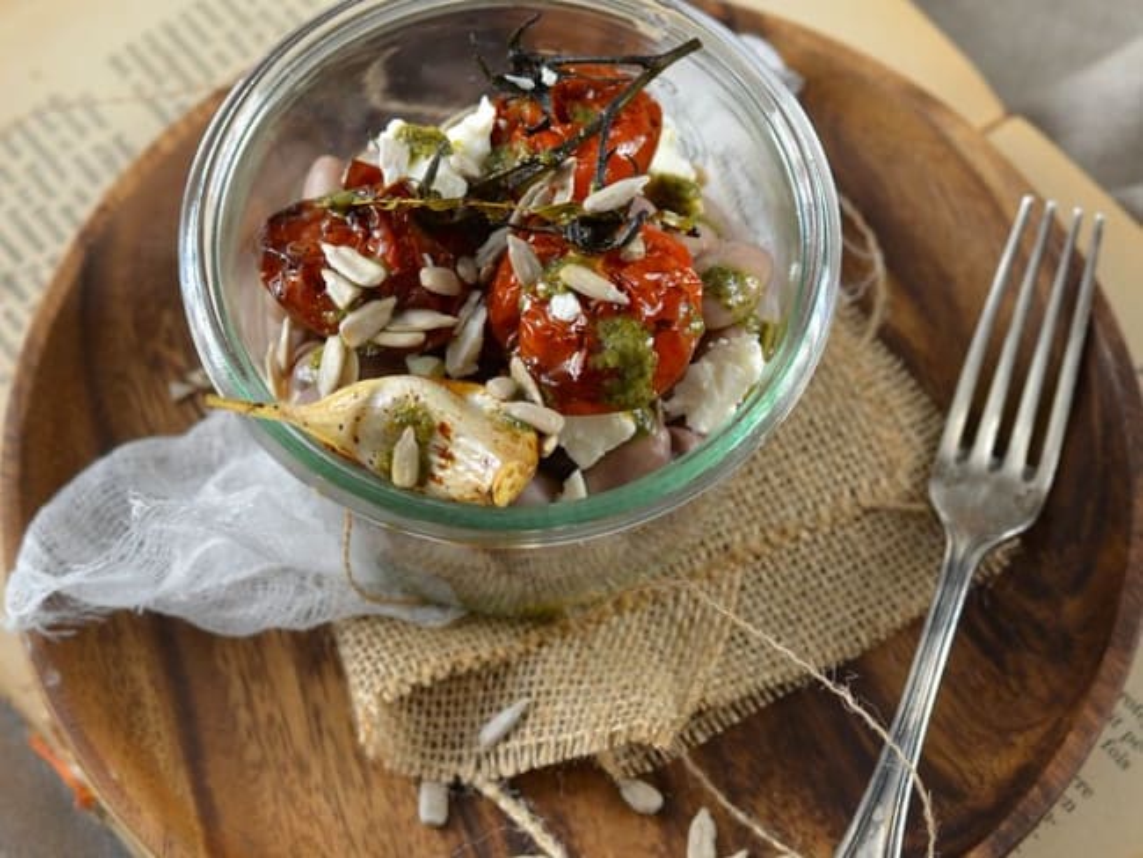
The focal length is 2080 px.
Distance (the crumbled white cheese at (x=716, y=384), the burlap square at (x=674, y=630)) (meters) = 0.070
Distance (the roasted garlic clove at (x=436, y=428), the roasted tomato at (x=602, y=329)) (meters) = 0.028
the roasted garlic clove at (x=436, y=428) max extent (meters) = 0.048
